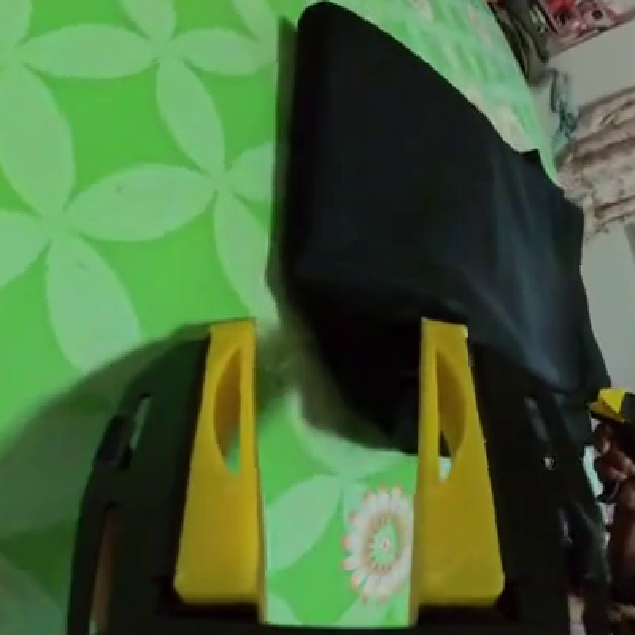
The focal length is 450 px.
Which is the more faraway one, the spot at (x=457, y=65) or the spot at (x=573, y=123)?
spot at (x=573, y=123)
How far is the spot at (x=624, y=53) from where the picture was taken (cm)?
134.6
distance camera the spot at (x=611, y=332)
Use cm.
202.7
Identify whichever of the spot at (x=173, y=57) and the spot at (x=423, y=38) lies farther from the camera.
spot at (x=423, y=38)
